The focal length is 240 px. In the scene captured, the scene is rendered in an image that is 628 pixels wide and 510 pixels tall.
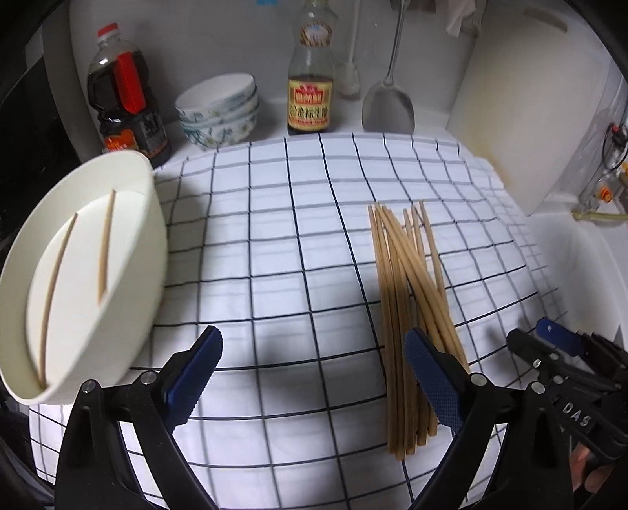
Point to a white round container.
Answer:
(90, 274)

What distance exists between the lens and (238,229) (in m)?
0.233

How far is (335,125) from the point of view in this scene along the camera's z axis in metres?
0.362

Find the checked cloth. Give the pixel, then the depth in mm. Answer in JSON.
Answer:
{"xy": [274, 243], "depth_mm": 226}

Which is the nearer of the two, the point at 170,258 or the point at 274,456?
the point at 274,456

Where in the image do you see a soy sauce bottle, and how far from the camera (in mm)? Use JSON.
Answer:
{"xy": [311, 79], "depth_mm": 252}

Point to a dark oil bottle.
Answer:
(125, 102)

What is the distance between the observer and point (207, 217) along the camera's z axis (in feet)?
0.783

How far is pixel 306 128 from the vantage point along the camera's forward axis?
30.9cm

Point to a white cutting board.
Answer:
(526, 102)

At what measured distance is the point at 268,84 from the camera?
0.314 metres

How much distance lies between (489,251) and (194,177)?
37.5 centimetres

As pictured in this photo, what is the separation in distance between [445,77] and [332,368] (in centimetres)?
53.6

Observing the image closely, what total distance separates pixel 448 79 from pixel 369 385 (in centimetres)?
54.0

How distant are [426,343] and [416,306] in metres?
0.111

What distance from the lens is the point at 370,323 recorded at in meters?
0.188

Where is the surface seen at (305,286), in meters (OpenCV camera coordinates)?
(-0.007, 0.021, 0.203)

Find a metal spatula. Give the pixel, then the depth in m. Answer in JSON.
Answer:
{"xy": [388, 102], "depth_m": 0.293}

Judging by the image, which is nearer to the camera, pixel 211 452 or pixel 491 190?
pixel 211 452

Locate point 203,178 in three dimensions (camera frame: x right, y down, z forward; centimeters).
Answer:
(-13.6, -10.3, 26.4)

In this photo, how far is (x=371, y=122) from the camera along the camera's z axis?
31.4 cm

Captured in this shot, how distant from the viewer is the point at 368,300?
199 millimetres

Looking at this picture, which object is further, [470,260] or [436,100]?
[436,100]
